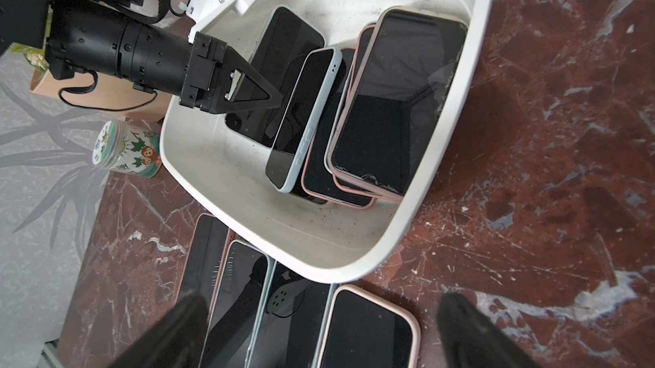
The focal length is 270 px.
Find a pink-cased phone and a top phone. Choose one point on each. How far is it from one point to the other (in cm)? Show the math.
Pink-cased phone: pixel (396, 309), depth ≈ 21.2 cm
Top phone: pixel (391, 113), depth ≈ 22.7 cm
Offset across the image ≈ 14.6 cm
Depth offset = 22.7 - 21.2 = 1.5 cm
Distance = sqrt(offset across the image^2 + depth offset^2) = sqrt(14.6^2 + 1.5^2) = 14.7 cm
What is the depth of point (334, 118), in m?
0.271
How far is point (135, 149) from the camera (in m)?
0.471
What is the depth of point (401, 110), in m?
0.225
